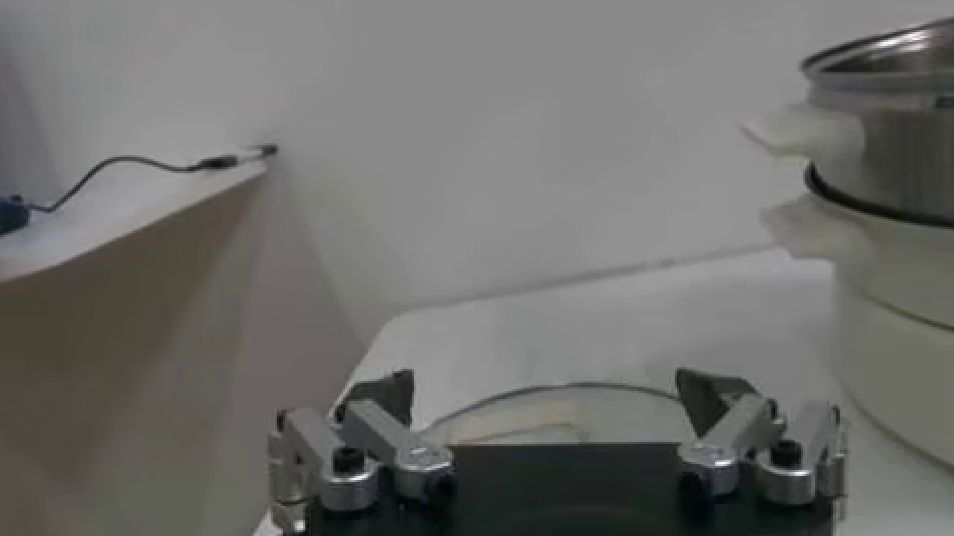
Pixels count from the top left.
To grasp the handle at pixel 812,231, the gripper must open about 3.1 cm.
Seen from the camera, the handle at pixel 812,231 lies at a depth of 37.5 cm.
